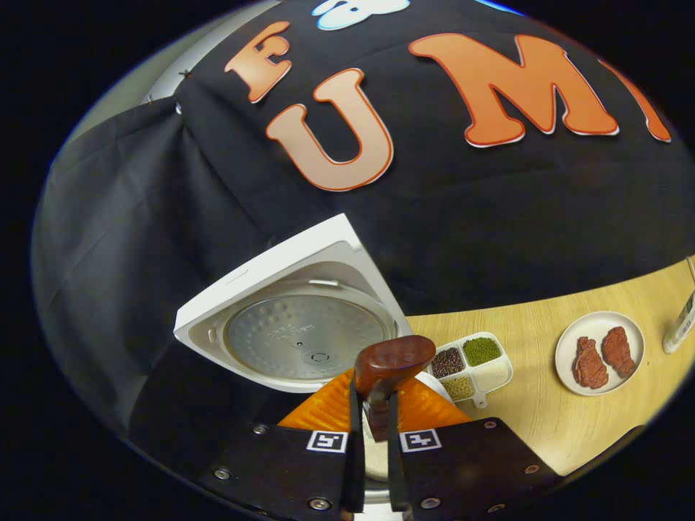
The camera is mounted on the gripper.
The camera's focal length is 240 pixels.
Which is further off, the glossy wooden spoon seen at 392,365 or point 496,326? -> Point 496,326 lies farther out.
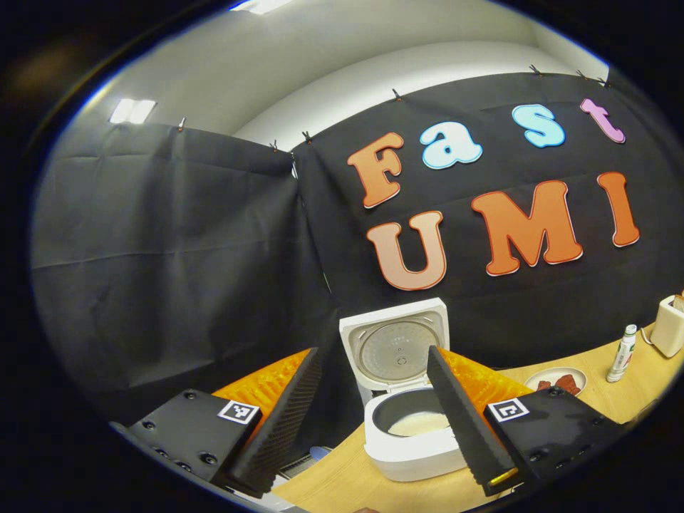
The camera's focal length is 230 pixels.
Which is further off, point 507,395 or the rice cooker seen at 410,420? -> The rice cooker seen at 410,420 lies farther out.
